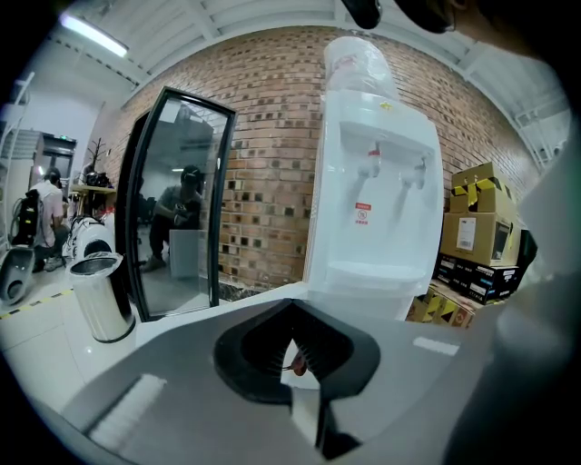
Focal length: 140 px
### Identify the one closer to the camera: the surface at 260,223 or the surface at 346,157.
the surface at 346,157

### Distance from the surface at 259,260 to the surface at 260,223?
roughly 19.4 cm

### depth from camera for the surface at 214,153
roughly 51.6 cm

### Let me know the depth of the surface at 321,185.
roughly 23.8 cm

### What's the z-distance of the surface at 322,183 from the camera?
roughly 23.7 cm

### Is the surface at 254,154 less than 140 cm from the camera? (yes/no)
yes

